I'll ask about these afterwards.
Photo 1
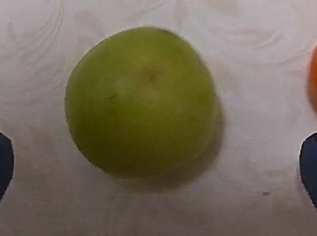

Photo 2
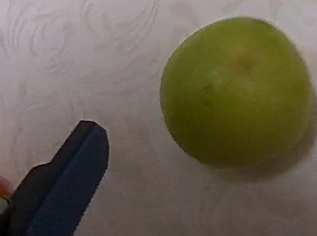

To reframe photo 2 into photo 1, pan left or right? right
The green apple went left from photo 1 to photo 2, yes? no
